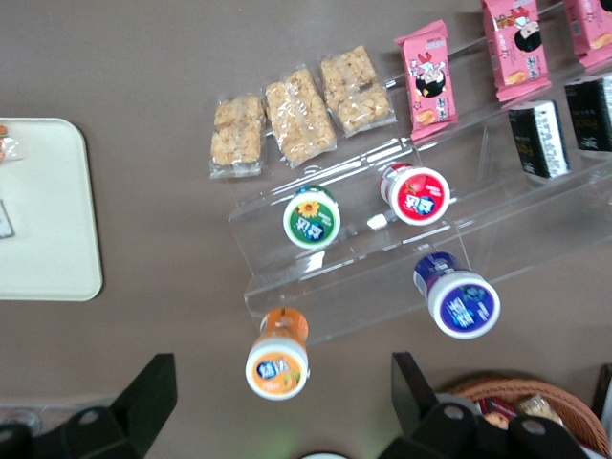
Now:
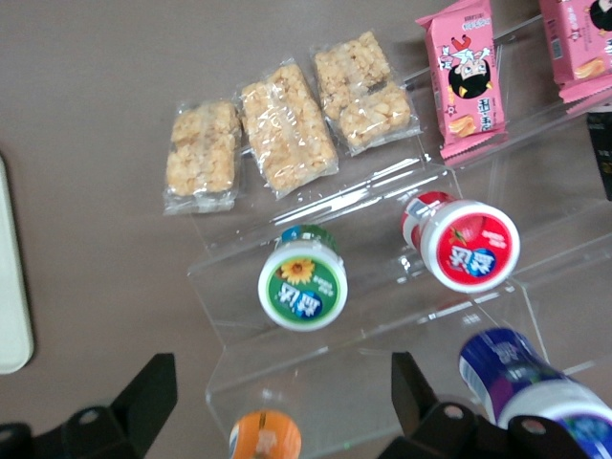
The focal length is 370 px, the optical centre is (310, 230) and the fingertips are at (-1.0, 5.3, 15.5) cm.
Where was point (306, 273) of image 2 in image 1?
[314, 211]
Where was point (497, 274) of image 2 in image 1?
[435, 213]
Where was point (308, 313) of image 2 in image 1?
[315, 237]
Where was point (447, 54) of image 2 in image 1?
[414, 65]
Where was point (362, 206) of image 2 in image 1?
[353, 173]
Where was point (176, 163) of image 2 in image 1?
[218, 140]
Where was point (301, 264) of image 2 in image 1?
[311, 204]
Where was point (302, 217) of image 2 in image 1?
[310, 181]
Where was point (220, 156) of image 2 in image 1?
[251, 136]
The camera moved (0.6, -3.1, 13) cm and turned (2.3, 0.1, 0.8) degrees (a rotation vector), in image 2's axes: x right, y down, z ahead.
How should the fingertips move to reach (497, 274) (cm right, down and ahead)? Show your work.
Same point in image 1: (435, 213)
Lens distortion: small
Corrected for the turn = (435, 213) rotated by (-2.3, -0.1, -0.8) degrees = (434, 226)
Shift in x = 434 - 497 = -63 px
Pixels from centre = 434 - 310 = 124 px
Depth = (focal length * move right - pixels from centre * move ahead) / shift = (370 * 0.6 - 124 * 13) / (-63) = (222 - 1612) / (-63) = -1390 / (-63) = 22.1 cm
Right of the camera = (x - centre x) * depth / focal length = (497 - 310) * 22.1 / 370 = 11.2 cm
Down from the camera = (y - centre y) * depth / focal length = (274 - 230) * 22.1 / 370 = 2.6 cm
From the fingertips = (right, down, depth) - fingertips = (11.2, 2.6, 22.1) - (-1.0, 5.3, 15.5) = (12.2, -2.7, 6.6) cm
Between the fingers? no
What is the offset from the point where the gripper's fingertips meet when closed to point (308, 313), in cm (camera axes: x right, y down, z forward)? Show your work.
Same point in image 1: (315, 237)
Lens distortion: small
Corrected for the turn = (315, 237) rotated by (-2.3, -0.1, -0.8) degrees = (315, 252)
Shift in y = 252 - 313 = -61 px
Pixels from centre = 252 - 230 = 22 px
Depth = (focal length * move down - pixels from centre * move ahead) / shift = (370 * (-3.1) - 22 * 13) / (-61) = (-1147 - 286) / (-61) = -1433 / (-61) = 23.5 cm
Right of the camera = (x - centre x) * depth / focal length = (308 - 310) * 23.5 / 370 = -0.1 cm
Down from the camera = (y - centre y) * depth / focal length = (313 - 230) * 23.5 / 370 = 5.3 cm
From the fingertips = (right, down, depth) - fingertips = (-0.1, 5.3, 23.5) - (-1.0, 5.3, 15.5) = (0.9, 0.0, 8.0) cm
Between the fingers? no
